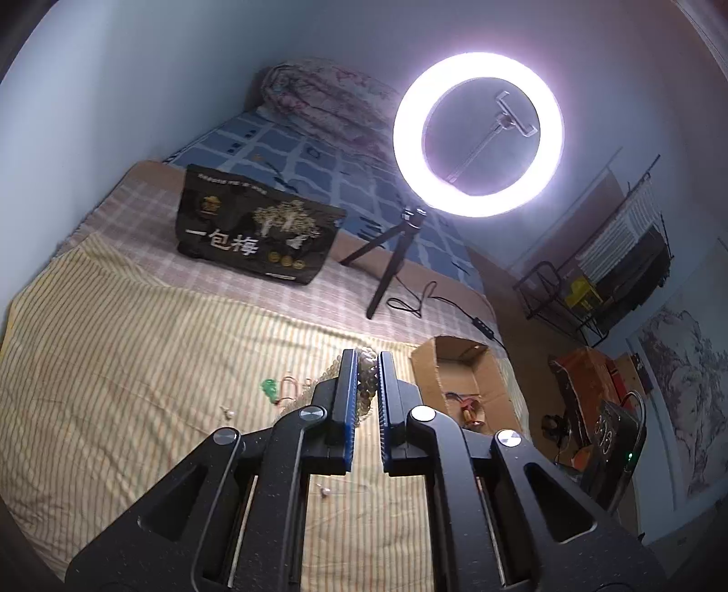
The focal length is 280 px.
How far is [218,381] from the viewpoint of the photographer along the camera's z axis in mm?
286

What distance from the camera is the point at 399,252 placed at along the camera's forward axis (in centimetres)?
46.5

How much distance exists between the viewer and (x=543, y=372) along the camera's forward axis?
146.1 cm

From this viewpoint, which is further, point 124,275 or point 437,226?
point 437,226

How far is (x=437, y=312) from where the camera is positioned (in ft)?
2.024

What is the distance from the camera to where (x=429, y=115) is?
0.983ft

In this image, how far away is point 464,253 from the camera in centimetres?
100.9

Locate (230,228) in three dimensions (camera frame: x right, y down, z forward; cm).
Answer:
(-18.9, -8.4, 36.0)

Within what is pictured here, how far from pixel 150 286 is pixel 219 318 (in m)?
0.111

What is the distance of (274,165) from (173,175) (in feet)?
1.043

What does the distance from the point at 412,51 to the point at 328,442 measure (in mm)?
1560

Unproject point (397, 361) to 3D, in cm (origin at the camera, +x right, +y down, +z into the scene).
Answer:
(5.4, 12.3, 45.6)

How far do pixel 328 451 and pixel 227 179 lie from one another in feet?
1.147

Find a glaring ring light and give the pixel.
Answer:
(478, 137)

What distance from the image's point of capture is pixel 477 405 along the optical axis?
453 millimetres

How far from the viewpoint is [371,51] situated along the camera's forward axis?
3.317ft

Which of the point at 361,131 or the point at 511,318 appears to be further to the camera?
the point at 511,318

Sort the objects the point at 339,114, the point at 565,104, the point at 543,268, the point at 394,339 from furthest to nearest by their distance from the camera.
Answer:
the point at 543,268
the point at 565,104
the point at 339,114
the point at 394,339
